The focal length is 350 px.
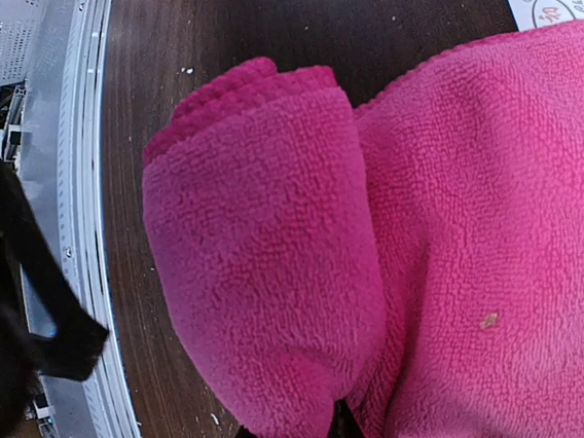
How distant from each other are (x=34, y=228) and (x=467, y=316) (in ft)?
0.388

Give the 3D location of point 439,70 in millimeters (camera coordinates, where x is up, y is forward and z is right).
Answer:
(34, 71, 34)

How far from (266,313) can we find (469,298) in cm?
4.2

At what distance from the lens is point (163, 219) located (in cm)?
7.5

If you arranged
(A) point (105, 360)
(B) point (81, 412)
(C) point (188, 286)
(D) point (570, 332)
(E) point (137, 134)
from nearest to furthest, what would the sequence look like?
(D) point (570, 332) < (C) point (188, 286) < (E) point (137, 134) < (A) point (105, 360) < (B) point (81, 412)

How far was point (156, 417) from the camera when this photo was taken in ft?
0.643

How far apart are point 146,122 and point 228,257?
0.151m

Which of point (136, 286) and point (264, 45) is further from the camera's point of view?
point (136, 286)

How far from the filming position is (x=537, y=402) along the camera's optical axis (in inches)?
2.02

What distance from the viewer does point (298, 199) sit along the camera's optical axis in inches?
2.66

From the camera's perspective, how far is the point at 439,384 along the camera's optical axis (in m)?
0.066

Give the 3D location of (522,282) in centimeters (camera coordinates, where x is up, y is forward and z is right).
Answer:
(-1.2, 5.8, 4.6)

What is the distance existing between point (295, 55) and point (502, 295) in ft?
0.339

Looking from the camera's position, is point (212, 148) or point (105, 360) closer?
point (212, 148)

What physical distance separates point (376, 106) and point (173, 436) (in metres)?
0.218

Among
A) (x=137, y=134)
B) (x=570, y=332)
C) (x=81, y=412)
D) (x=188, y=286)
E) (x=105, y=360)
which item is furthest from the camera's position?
(x=81, y=412)

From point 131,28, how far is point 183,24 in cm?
8.1

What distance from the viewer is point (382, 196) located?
0.262 ft

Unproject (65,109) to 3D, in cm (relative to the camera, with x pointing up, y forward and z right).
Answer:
(11.8, 30.6, -24.2)

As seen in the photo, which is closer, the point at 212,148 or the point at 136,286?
the point at 212,148

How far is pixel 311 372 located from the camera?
0.069 m

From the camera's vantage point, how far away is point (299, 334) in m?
0.069

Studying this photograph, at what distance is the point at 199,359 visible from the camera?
0.074 m
